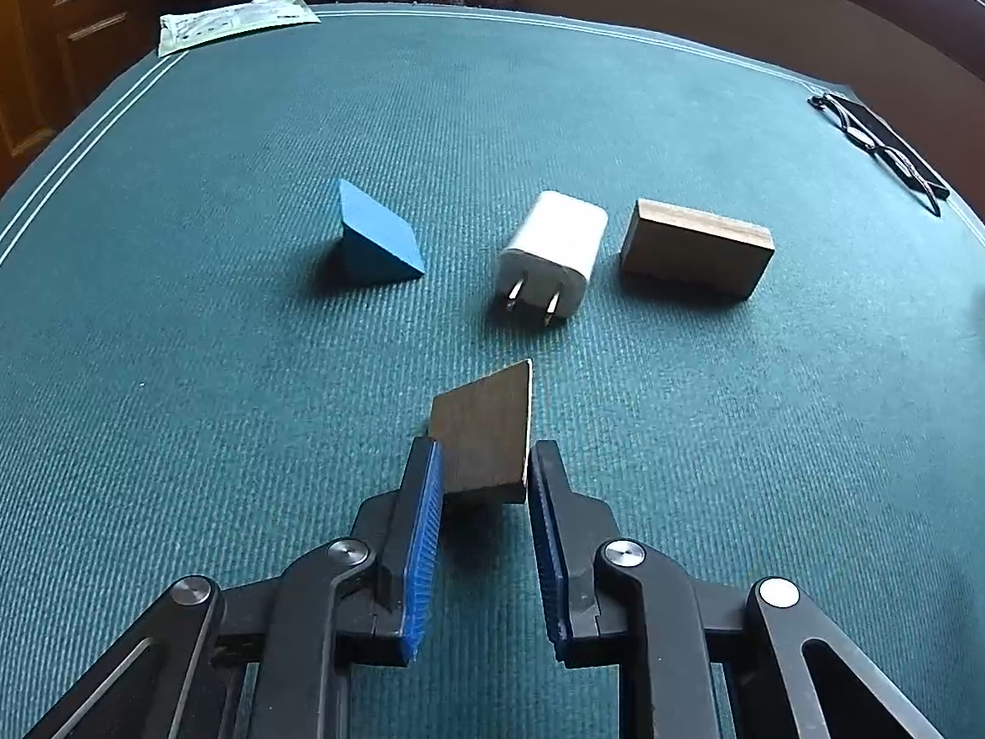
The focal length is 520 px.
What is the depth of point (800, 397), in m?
0.164
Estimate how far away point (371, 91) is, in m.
0.288
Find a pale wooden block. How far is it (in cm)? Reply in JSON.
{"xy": [481, 422], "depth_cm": 12.6}
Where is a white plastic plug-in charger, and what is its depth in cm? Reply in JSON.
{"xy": [546, 263], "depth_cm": 16.5}
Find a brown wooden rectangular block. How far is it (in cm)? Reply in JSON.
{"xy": [677, 244], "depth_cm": 18.5}
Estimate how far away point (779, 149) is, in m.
0.313
